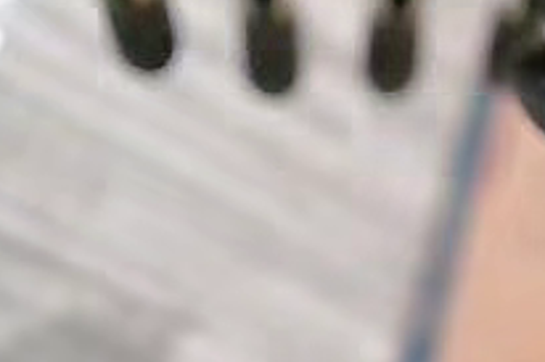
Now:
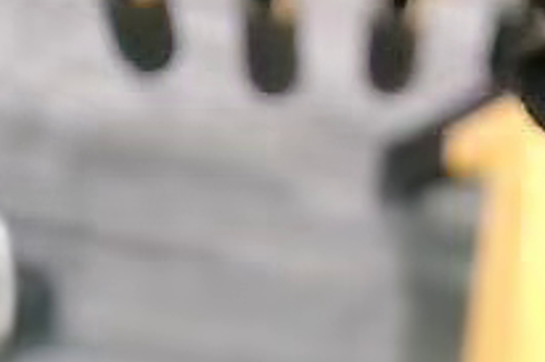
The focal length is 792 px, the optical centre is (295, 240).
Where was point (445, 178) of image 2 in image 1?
out of view
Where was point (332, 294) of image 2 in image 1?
out of view
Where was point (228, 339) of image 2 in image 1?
out of view
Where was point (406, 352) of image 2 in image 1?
out of view
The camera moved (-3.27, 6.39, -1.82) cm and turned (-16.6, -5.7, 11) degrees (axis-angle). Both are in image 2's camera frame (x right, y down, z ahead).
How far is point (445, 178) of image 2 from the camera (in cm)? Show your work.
Same point in image 1: out of view, so can't triangulate
Depth ≈ 61.7 cm
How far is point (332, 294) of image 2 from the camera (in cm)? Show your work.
Same point in image 1: out of view, so can't triangulate
Depth ≈ 57.1 cm
